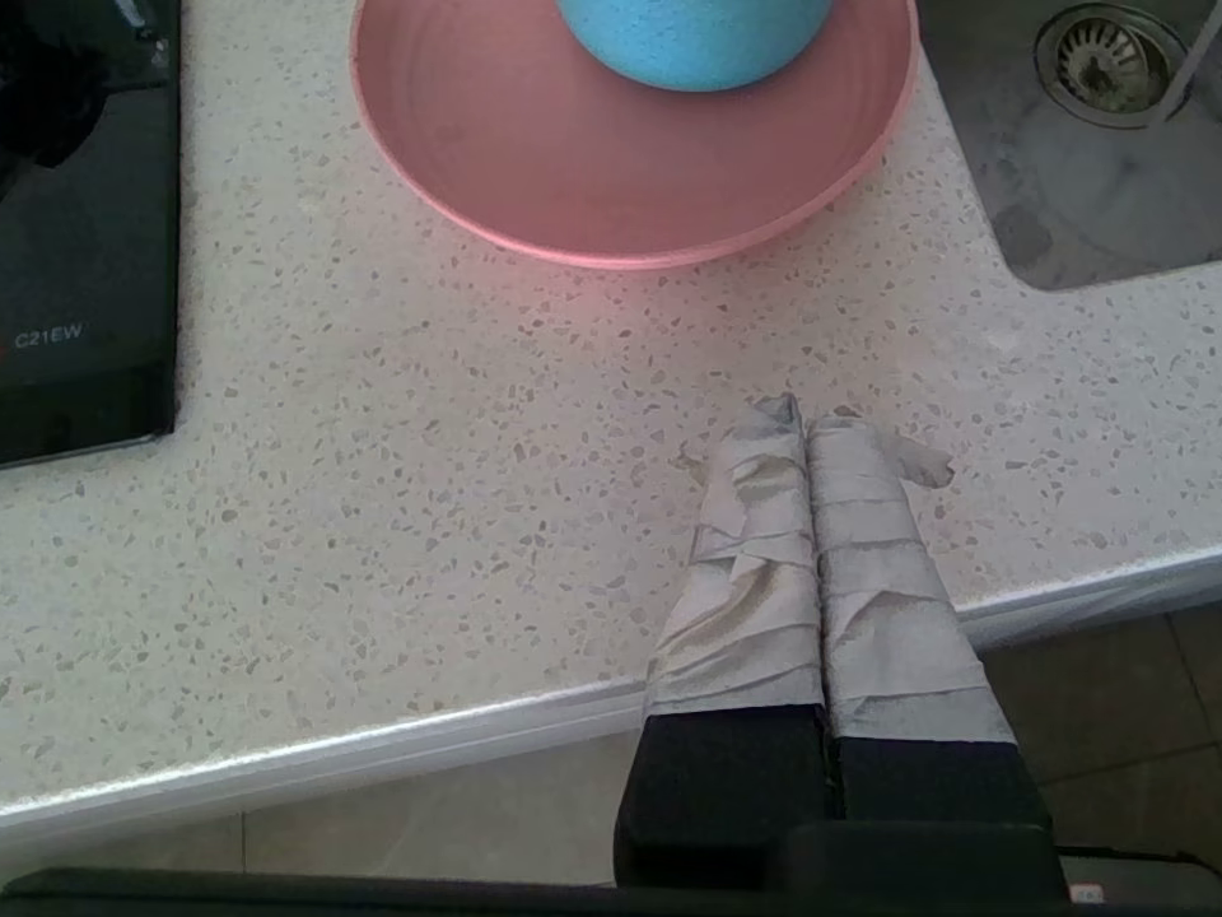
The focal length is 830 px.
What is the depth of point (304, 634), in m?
0.247
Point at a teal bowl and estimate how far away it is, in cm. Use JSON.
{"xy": [696, 46], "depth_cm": 27.7}
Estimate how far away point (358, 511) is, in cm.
25.9
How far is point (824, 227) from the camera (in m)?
0.290
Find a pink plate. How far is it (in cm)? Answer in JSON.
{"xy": [606, 173], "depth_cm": 29.0}
